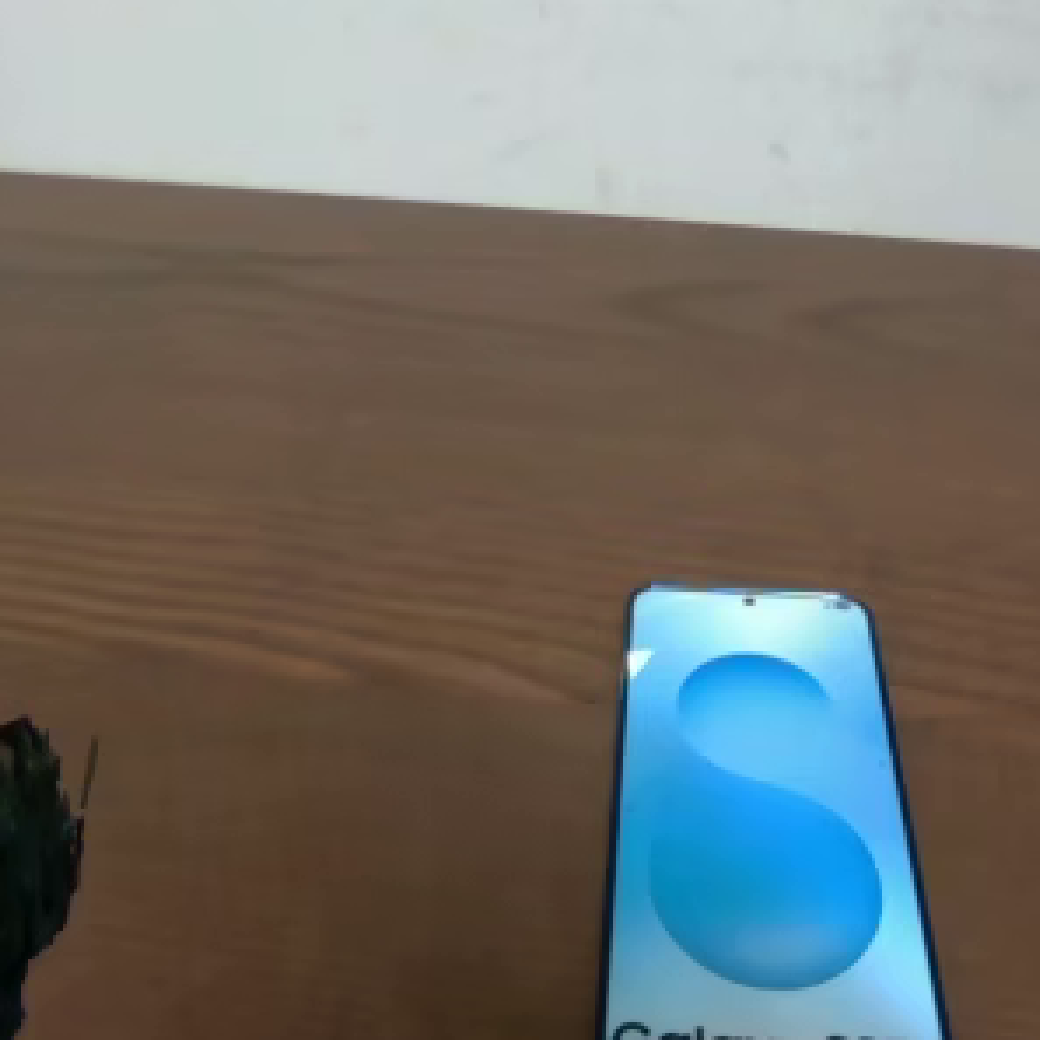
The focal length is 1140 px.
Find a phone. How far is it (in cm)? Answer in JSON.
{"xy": [772, 964], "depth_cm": 25.0}
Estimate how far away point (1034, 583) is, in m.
0.375
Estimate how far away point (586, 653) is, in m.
0.340
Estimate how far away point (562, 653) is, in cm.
33.9
